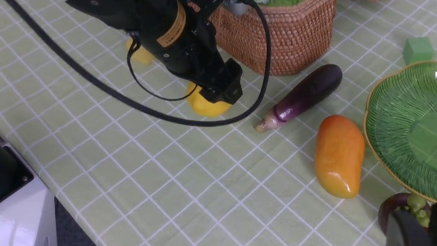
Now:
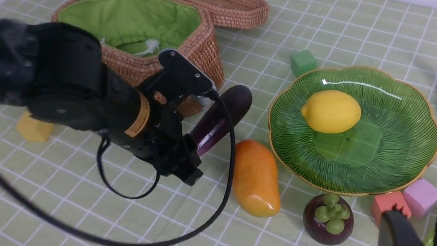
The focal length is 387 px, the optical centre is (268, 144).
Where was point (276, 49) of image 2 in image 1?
[391, 28]
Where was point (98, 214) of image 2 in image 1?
[181, 146]
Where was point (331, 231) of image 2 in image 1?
hidden
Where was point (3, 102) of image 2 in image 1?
moved
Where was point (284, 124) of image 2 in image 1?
[381, 110]
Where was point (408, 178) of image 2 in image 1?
out of view
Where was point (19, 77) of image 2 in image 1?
moved
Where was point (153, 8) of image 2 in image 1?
out of view
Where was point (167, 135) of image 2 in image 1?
moved
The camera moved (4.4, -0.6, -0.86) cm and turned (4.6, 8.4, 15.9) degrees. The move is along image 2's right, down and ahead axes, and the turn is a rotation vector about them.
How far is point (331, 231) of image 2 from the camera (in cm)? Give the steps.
Same point in image 1: hidden, so can't triangulate
Depth ≈ 46.7 cm
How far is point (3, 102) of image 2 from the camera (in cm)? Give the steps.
Same point in image 1: it moved, so can't triangulate
Depth ≈ 30.0 cm
